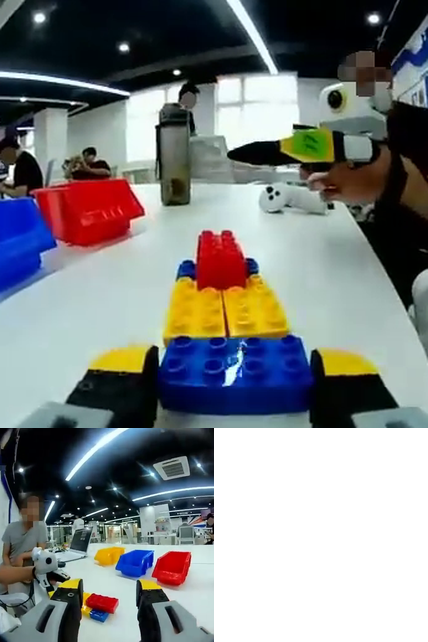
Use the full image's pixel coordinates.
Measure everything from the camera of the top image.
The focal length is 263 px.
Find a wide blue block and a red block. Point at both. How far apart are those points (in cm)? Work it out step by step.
Wide blue block: pixel (235, 388), depth: about 8.8 cm
Red block: pixel (221, 258), depth: about 16.6 cm
Difference across the image: about 4.4 cm
Depth difference = 16.6 - 8.8 = 7.8 cm
Straight-line distance = sqrt(difference across the image^2 + depth difference^2) = sqrt(4.4^2 + 7.8^2) = 9.0 cm
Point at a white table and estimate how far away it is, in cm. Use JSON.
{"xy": [58, 333], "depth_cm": 14.4}
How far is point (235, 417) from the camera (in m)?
0.095
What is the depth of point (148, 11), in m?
2.268
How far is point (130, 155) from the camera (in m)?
5.499
